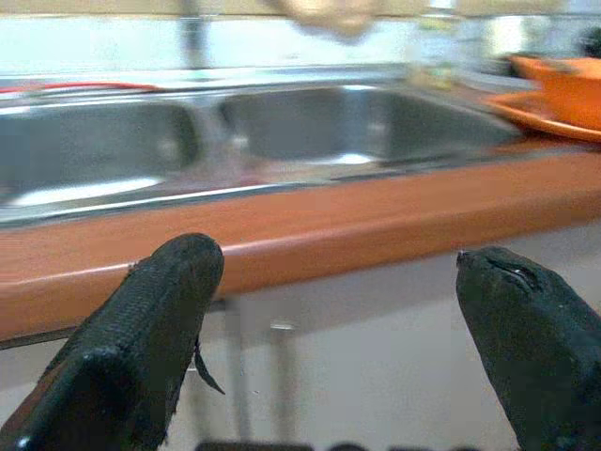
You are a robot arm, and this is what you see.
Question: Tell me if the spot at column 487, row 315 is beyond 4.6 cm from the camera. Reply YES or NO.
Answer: YES

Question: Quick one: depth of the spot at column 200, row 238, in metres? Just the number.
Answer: 0.09

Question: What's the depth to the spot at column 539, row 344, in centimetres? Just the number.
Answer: 7

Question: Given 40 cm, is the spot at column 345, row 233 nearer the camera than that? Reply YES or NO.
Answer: YES

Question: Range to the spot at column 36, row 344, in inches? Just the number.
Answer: 8

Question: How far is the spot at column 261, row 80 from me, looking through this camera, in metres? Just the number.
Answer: 0.69

